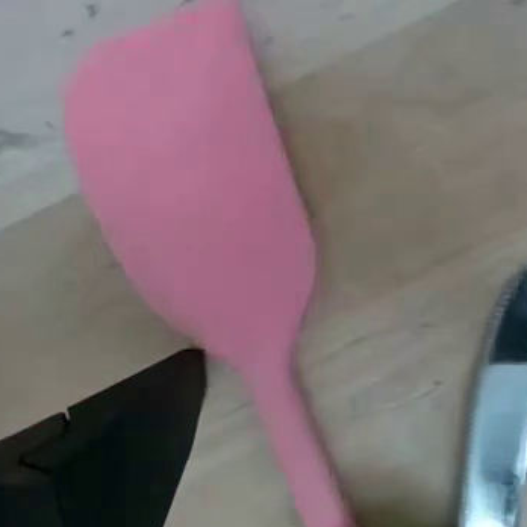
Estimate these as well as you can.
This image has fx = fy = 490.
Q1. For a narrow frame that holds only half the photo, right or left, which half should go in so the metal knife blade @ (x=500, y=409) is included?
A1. right

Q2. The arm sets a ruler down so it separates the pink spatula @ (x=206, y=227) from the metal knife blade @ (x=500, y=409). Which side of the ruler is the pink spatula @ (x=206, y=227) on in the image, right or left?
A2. left

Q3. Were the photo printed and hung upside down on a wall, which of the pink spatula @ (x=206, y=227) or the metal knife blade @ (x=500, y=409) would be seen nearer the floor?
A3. the pink spatula

